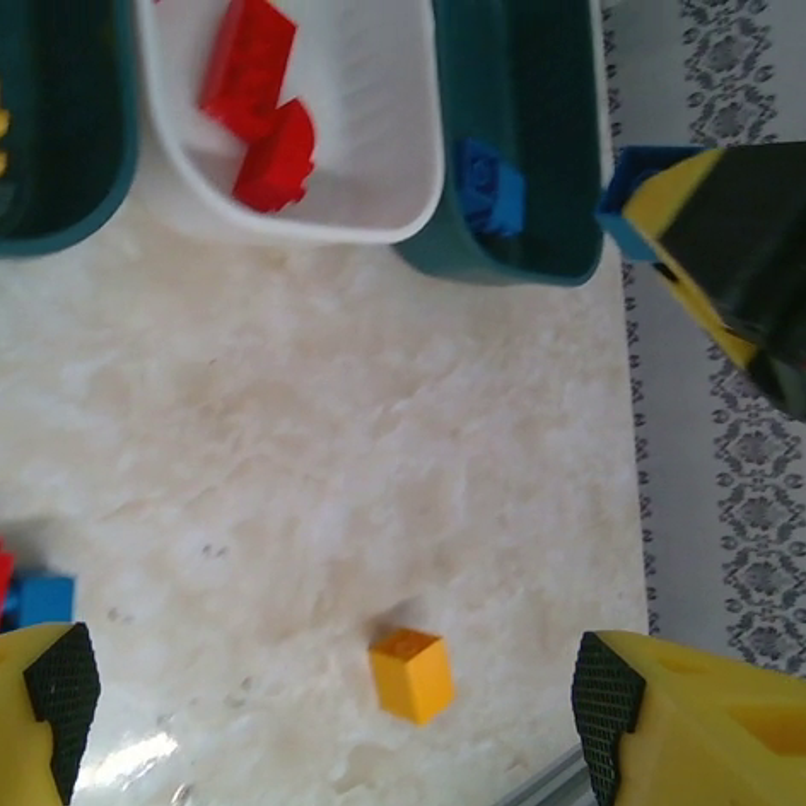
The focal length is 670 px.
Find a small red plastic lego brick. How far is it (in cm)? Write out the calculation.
Position in the image: (248, 64)
Opposite edges: (210, 58), (283, 78)
Size in the image = sqrt((283 - 210)^2 + (78 - 58)^2) = 76 px
Actual size ≈ 3.6 cm
Distance = focal length * actual size / size in the image = 670 * 3.6 / 76 = 31.7 cm
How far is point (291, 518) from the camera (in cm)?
35.6
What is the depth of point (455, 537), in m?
0.439
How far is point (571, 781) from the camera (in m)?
0.509
